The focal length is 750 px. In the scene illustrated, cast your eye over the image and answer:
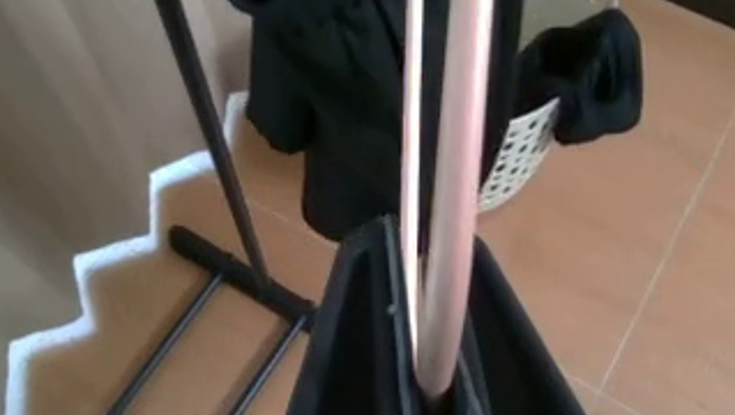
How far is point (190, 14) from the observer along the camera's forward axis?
45.47 inches

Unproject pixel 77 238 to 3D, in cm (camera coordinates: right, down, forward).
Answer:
(-47.7, 5.2, 123.4)

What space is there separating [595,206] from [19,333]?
39.17 inches

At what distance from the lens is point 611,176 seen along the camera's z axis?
1392mm

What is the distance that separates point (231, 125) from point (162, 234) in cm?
25.4

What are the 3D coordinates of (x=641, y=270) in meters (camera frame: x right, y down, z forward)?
(0.469, 0.109, 1.295)

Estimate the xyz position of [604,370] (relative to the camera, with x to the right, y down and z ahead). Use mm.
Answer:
(383, 263, 1207)

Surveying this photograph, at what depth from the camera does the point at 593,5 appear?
1187 mm

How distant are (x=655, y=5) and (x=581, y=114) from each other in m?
0.66

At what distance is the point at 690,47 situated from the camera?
1.54 meters

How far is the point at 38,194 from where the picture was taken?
3.619ft

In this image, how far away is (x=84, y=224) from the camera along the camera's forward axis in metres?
1.21

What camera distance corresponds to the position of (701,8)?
158.7 centimetres

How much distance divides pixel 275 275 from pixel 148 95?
0.36 metres

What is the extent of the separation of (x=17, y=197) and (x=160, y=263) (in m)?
0.30

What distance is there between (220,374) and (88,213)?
331 millimetres

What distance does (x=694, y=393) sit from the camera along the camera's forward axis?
3.880ft

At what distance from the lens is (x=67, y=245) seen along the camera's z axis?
1232mm
